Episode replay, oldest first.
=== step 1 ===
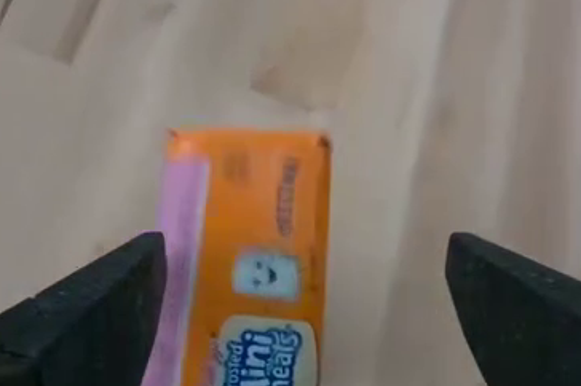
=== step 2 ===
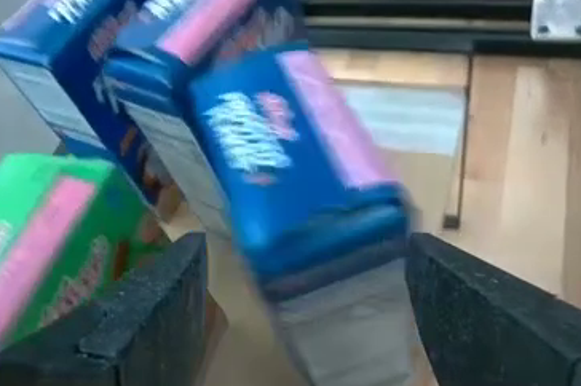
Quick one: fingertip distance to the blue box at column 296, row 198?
0.016 m

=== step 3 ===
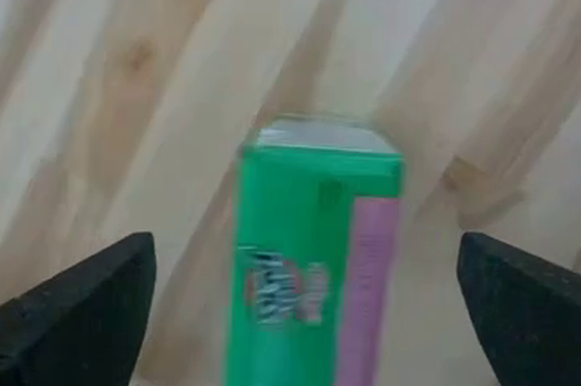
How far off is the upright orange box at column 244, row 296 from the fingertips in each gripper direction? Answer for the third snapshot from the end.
Left: 0.013 m, down: 0.006 m, back: 0.007 m

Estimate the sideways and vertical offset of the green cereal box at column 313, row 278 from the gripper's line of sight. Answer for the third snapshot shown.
Right: 0.003 m, down: 0.018 m

